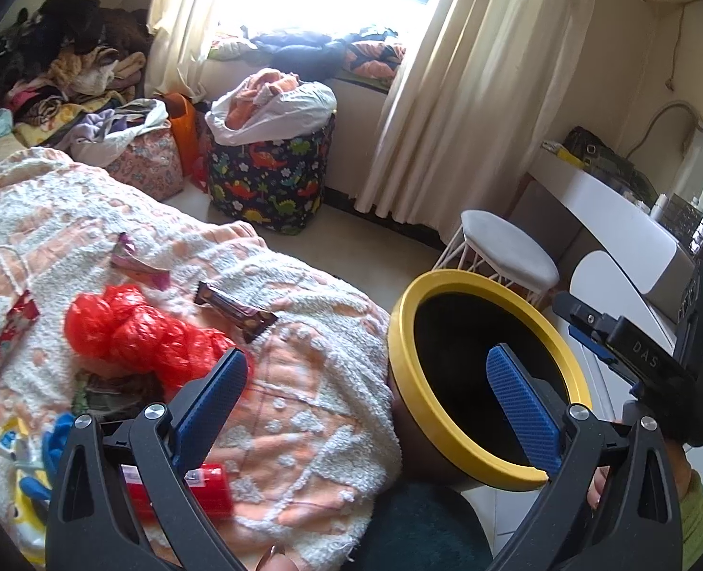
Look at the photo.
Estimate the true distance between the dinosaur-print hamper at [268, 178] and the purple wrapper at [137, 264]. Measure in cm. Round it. The distance is about 89 centimetres.
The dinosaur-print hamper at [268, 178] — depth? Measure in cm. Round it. I'd estimate 100 centimetres.
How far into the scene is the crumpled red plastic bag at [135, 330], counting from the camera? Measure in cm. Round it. I'd estimate 15 centimetres.
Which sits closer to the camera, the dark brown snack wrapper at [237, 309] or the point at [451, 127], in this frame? The dark brown snack wrapper at [237, 309] sits closer.
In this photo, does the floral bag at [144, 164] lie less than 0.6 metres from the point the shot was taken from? nope
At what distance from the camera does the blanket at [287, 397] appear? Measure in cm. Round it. Looks like 20 centimetres.
